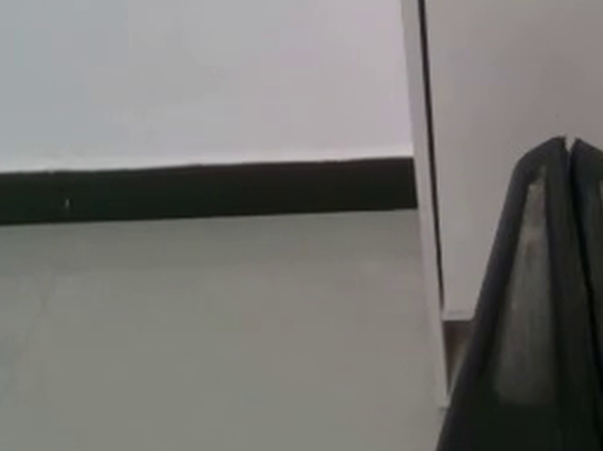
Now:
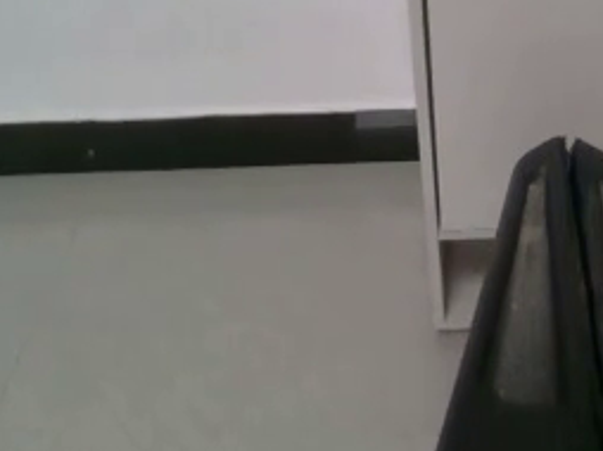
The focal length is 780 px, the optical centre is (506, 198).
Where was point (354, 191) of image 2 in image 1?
[351, 245]
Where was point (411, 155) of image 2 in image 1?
[412, 205]
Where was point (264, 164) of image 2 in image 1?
[254, 215]
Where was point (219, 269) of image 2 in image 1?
[204, 334]
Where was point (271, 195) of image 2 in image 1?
[261, 250]
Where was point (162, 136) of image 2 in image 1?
[144, 186]
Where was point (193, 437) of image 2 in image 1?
out of view
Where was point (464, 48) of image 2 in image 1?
[469, 129]
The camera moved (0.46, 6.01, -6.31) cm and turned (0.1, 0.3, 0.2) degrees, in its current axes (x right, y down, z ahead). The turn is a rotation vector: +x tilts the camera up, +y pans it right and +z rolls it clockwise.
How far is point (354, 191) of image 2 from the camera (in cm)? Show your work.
In image 1: (351, 245)
Lens distortion: small
Without the rotation = (351, 245) rotated by (-0.1, -0.3, -0.2) degrees = (347, 247)
Disparity in y = 247 - 191 = 56 px
Pixels from centre = 247 - 198 = 49 px
Depth = (focal length · move down - pixels from centre · move ahead) / disparity = (780 · 6.01 - 49 · (-6.31)) / 56 = (4687.8 - (-309.19)) / 56 = 4996.99 / 56 = 89.2 cm
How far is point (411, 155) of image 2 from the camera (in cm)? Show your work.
In image 1: (412, 205)
Lens distortion: small
Without the rotation = (412, 205) rotated by (-0.1, -0.3, -0.2) degrees = (408, 207)
Disparity in y = 207 - 155 = 52 px
Pixels from centre = 207 - 198 = 9 px
Depth = (focal length · move down - pixels from centre · move ahead) / disparity = (780 · 6.01 - 9 · (-6.31)) / 52 = (4687.8 - (-56.79)) / 52 = 4744.59 / 52 = 91.2 cm
